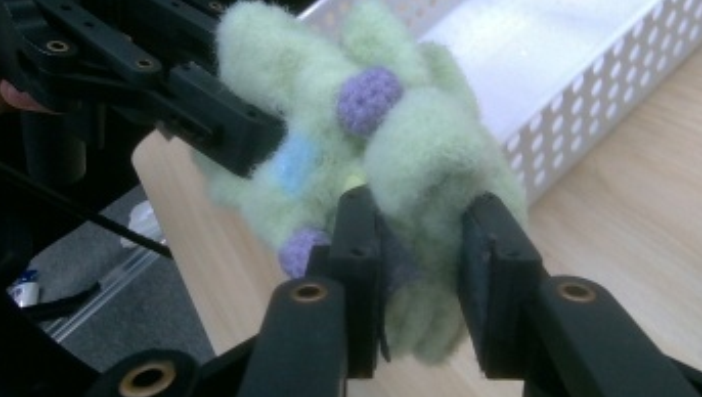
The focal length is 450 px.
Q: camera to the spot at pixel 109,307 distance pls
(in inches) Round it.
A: 53 in
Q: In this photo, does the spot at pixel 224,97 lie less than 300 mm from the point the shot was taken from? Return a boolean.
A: true
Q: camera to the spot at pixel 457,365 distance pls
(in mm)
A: 229 mm
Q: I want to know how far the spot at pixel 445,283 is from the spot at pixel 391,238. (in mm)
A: 15 mm
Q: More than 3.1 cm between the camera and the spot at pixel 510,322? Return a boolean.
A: true
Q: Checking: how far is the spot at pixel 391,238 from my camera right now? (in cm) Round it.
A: 9 cm
